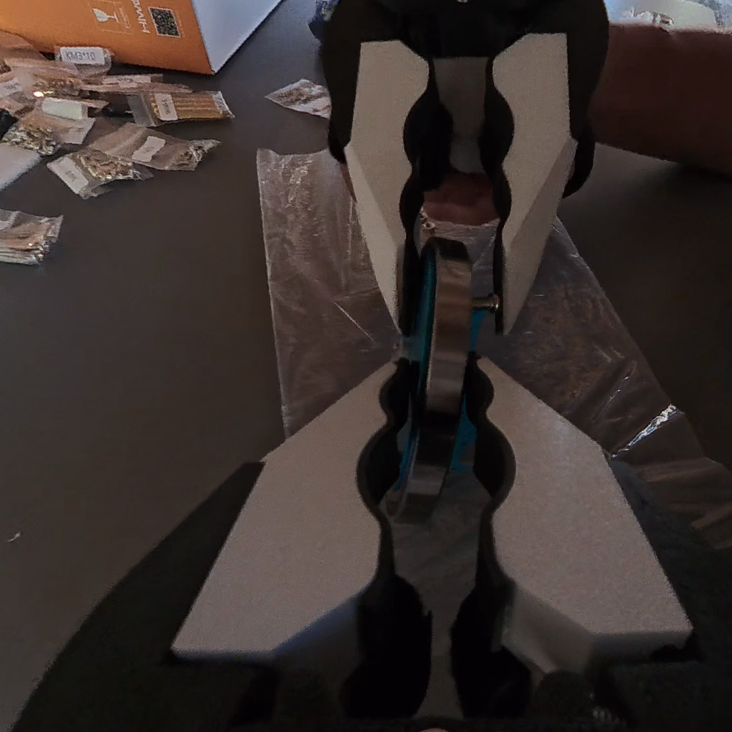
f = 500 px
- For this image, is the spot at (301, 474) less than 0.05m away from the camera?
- no
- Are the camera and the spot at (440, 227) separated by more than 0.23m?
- yes
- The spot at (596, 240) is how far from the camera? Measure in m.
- roughly 0.30m
